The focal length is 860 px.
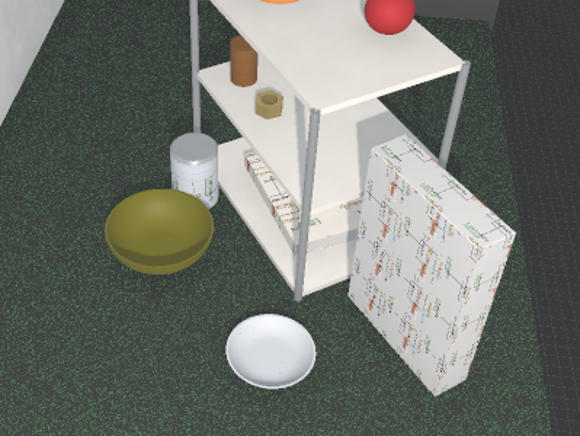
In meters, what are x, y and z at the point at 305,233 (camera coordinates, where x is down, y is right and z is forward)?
(0.020, 0.020, 1.141)

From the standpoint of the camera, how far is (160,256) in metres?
1.282

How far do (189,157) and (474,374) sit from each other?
50.4cm

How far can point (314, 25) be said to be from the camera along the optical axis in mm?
1126

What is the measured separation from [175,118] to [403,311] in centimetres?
59.7

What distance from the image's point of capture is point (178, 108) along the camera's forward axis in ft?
5.040

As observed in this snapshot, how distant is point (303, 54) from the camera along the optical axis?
42.47 inches

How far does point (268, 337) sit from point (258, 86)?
0.383 m

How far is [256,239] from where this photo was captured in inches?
52.06

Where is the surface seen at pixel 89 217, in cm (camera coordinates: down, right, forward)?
(-0.1, -31.7, 133.5)

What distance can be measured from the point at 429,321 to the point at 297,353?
191 mm

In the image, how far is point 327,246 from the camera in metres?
1.308

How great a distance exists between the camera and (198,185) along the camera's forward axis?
4.294 ft

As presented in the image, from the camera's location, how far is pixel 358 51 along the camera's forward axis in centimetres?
108.8

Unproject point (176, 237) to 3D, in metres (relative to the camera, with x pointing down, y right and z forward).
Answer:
(0.030, -0.174, 1.310)

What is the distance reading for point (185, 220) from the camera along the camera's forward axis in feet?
4.337
